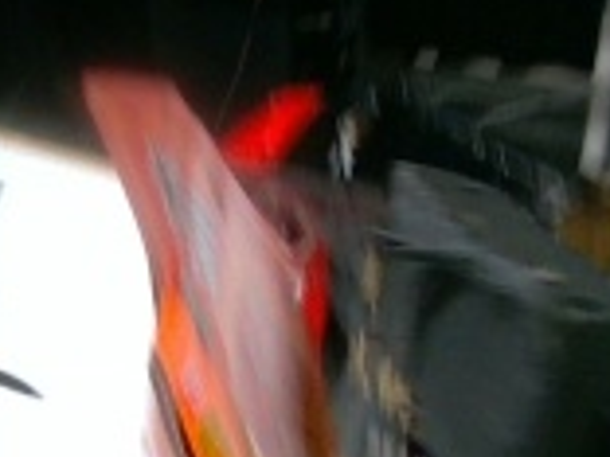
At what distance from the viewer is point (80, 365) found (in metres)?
0.47

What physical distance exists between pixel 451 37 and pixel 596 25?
1.092ft

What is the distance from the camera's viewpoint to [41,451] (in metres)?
0.42

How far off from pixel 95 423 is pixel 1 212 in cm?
24.3

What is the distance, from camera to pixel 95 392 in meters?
0.45

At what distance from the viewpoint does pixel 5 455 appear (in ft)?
1.35

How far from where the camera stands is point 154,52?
1.65 meters

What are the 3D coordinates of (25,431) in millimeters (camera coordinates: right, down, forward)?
(-144, 107, 426)

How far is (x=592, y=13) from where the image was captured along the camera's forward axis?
2.19m

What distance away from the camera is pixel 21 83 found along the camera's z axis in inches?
66.48

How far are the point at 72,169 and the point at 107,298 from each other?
0.18m

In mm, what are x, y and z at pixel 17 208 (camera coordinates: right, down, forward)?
(-216, -14, 617)

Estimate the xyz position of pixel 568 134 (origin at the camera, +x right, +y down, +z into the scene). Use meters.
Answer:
(0.555, -0.208, 2.040)

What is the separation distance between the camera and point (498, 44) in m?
2.31

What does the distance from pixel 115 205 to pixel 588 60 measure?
1.86 m

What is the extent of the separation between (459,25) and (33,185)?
1839 mm

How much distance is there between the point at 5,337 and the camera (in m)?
0.49
